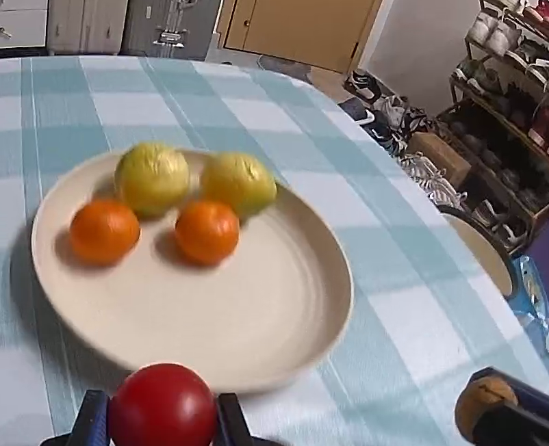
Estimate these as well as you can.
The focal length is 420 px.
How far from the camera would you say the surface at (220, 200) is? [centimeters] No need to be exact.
28 centimeters, roughly.

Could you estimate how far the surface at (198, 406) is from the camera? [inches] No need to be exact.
About 4 inches.

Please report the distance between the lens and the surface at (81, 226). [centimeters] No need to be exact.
I'd say 21 centimeters.

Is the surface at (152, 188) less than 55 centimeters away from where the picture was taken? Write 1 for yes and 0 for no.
1

